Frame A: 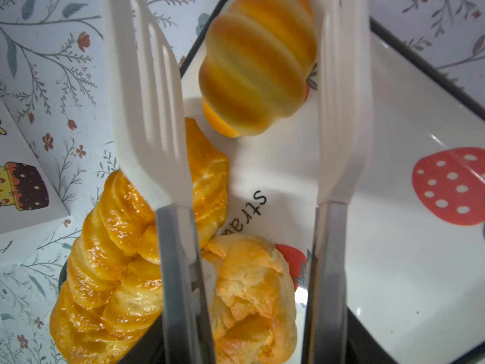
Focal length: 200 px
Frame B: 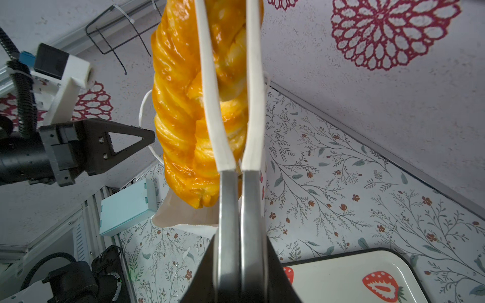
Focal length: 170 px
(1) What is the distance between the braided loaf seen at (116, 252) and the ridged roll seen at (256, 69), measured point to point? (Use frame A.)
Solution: It comes to 0.168 m.
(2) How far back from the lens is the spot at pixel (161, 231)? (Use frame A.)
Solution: Depth: 0.063 m.
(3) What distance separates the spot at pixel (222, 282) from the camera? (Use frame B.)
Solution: Approximately 0.060 m.
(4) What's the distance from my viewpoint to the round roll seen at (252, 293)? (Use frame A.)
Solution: Roughly 0.129 m.
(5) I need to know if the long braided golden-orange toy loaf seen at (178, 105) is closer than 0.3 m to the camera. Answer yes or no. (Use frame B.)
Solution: yes
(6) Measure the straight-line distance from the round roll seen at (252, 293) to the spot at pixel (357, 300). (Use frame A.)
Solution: I get 0.083 m.
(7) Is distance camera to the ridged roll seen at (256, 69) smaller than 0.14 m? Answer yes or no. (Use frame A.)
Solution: yes
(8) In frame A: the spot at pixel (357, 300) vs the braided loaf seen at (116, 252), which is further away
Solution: The braided loaf seen at (116, 252) is deeper.
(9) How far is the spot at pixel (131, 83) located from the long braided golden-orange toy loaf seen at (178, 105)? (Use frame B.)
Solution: About 0.473 m, straight-line.
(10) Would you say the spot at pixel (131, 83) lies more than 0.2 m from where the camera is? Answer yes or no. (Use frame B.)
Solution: yes
